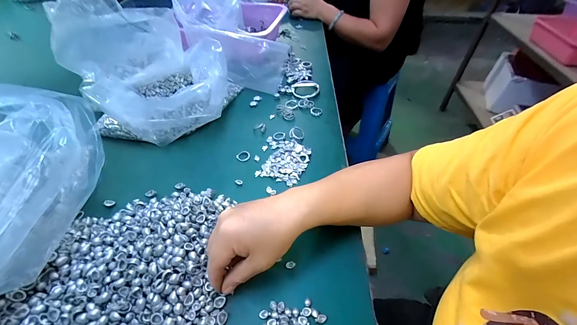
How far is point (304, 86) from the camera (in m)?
0.547
